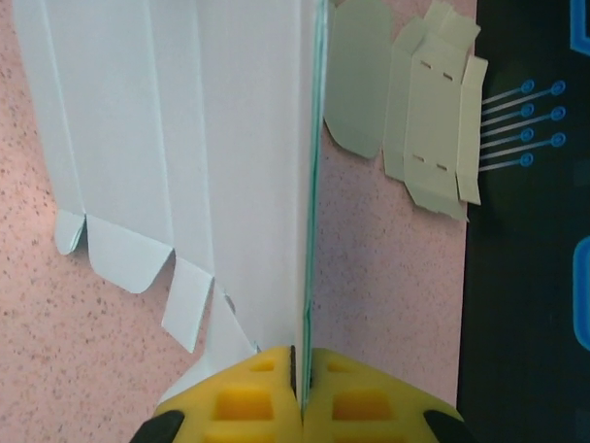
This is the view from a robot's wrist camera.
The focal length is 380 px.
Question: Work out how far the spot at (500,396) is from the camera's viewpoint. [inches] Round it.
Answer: About 19 inches.

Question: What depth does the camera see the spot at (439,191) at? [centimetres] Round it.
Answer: About 53 centimetres.

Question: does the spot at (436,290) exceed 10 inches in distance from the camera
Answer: Yes.

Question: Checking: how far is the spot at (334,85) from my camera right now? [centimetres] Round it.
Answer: About 46 centimetres.

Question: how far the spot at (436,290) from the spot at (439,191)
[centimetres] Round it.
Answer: About 14 centimetres.

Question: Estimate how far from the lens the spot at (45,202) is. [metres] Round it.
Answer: About 0.29 metres.

